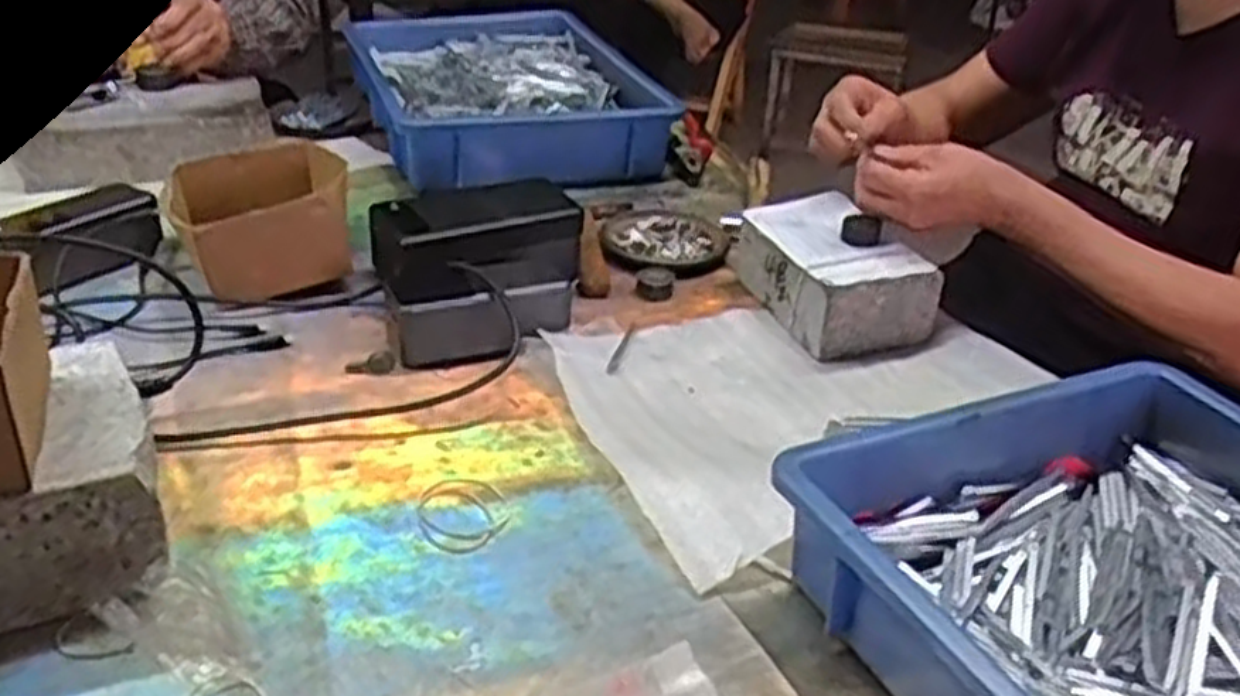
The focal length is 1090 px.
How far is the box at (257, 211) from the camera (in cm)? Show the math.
Edge pixels: (167, 219), (347, 219)
Actual size ≈ 14.7 cm
Size in pixels = 347 - 167 = 180 px
Depth = focal length · actual size / size in pixels = 1090 · 14.7 / 180 = 89.0 cm
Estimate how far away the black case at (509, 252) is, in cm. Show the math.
Edge pixels: (372, 262), (580, 262)
Actual size ≈ 15.7 cm
Size in pixels = 580 - 372 = 208 px
Depth = focal length · actual size / size in pixels = 1090 · 15.7 / 208 = 82.3 cm
